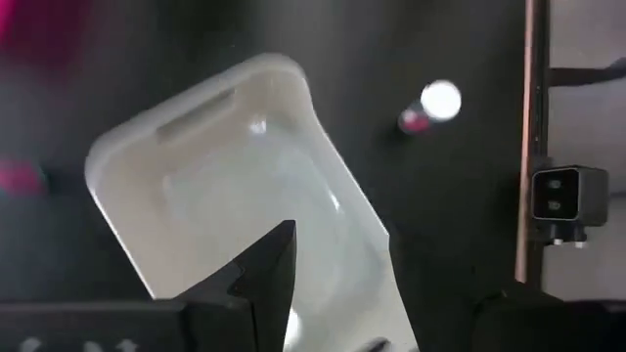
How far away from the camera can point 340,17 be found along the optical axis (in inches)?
11.28

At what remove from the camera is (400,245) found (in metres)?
0.095

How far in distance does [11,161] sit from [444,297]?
319mm

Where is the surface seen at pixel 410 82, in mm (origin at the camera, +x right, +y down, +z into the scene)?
(86, -88, 289)

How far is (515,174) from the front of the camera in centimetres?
29.3

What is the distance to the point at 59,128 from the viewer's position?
25.0 cm

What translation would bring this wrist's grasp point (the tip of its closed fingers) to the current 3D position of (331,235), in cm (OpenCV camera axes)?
(0.3, 2.8, 15.7)

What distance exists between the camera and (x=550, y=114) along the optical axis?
1.004 feet

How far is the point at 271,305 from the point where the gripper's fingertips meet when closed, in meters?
0.046

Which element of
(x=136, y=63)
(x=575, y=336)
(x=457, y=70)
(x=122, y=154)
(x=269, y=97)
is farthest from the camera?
(x=457, y=70)

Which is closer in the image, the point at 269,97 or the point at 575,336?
the point at 575,336

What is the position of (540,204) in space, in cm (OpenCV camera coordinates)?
(20.2, 2.3, 28.1)

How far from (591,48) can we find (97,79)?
464 millimetres

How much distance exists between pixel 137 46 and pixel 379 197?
24.1 cm

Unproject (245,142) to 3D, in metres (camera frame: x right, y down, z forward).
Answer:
(-0.059, -0.031, 0.264)

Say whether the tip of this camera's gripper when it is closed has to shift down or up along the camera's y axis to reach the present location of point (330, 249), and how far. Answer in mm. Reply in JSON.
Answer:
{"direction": "down", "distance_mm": 40}

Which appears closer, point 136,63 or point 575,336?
point 575,336

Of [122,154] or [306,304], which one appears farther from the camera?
[306,304]

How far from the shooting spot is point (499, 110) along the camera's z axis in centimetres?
29.7

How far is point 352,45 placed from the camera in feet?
0.936

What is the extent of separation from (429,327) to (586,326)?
4.4cm

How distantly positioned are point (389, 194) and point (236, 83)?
0.159 meters

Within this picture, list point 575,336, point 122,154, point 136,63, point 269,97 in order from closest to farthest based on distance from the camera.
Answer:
1. point 575,336
2. point 122,154
3. point 269,97
4. point 136,63

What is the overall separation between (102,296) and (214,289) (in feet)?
0.802

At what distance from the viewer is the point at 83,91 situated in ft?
0.836

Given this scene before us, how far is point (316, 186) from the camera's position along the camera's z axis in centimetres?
26.9

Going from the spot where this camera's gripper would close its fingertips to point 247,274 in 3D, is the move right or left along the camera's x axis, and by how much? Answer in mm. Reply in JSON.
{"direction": "left", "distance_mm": 24}
